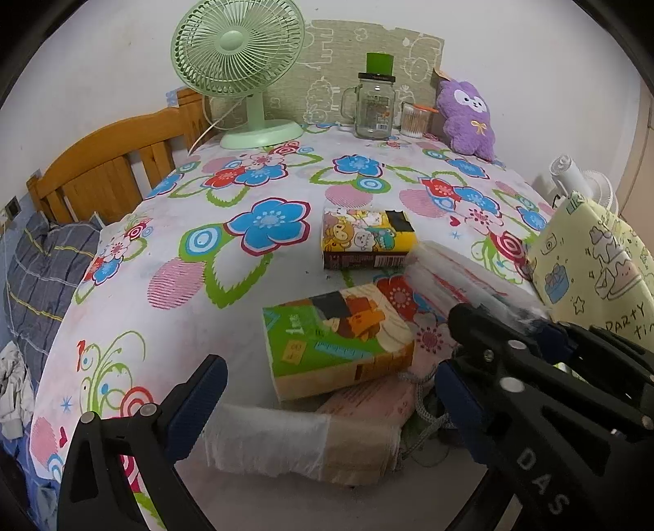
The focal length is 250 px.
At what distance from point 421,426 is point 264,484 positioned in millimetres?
89

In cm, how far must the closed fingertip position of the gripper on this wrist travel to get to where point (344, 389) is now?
2.2

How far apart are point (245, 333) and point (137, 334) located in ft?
0.300

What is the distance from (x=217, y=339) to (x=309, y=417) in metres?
0.084

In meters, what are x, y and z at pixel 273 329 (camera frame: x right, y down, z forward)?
(-0.028, 0.022, 0.124)

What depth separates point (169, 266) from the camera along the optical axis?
0.632 ft

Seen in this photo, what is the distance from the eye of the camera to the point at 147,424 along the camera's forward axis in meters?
0.055

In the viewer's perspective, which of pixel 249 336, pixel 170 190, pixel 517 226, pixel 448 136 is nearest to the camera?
pixel 249 336

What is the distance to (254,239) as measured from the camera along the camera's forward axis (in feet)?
0.709

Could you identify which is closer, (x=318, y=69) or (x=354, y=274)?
(x=354, y=274)

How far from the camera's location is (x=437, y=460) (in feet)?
0.336

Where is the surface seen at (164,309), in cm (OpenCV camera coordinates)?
(-12.7, 1.8, 16.4)

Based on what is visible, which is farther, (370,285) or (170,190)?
(170,190)

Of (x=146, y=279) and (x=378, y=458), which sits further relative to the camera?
(x=146, y=279)

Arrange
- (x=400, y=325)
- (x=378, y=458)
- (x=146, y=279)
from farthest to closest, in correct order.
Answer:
1. (x=146, y=279)
2. (x=400, y=325)
3. (x=378, y=458)

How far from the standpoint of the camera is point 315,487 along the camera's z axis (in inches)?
3.74

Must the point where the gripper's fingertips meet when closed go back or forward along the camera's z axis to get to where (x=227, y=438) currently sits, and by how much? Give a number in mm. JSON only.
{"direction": "back", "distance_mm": 37}

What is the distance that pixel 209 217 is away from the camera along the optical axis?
0.794 feet

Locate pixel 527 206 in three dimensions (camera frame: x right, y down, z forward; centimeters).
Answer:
(32.5, -13.0, 30.4)

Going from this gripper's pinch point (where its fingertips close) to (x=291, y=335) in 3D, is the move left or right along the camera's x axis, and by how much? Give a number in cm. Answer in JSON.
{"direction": "left", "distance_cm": 1.8}

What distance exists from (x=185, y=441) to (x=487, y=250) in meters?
0.276

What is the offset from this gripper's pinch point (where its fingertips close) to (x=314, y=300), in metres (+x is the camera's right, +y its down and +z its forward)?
(-0.009, -0.026, 0.015)

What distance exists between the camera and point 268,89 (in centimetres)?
44.8

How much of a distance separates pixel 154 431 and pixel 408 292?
0.570ft

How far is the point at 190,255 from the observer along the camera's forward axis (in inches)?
7.97

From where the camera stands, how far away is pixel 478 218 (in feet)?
0.838

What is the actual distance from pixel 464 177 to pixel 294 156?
27.7cm
